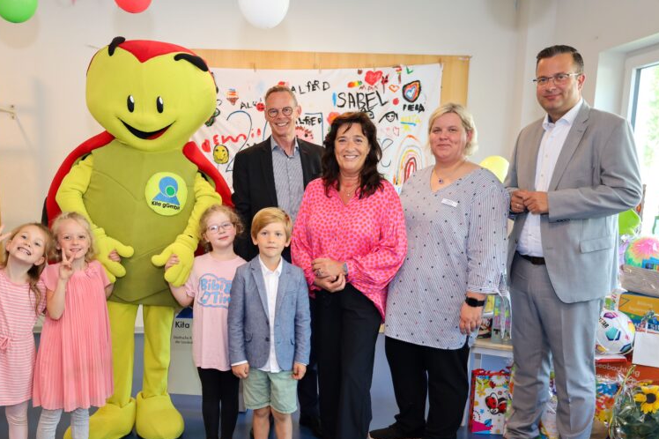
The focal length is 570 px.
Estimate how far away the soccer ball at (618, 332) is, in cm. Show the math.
Opposite edges: (615, 310), (615, 355)
Real span ~ 20.4 cm
Span in pixels = 355 - 310 = 45 px
Depth = focal length * real span / span in pixels = 570 * 20.4 / 45 = 258.4 cm
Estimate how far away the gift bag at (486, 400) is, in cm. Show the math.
Opposite edges: (490, 370), (486, 434)
Real span ~ 32.5 cm
Span in pixels = sqrt((490 - 486)**2 + (434 - 370)**2) = 64 px
Depth = focal length * real span / span in pixels = 570 * 32.5 / 64 = 289.5 cm
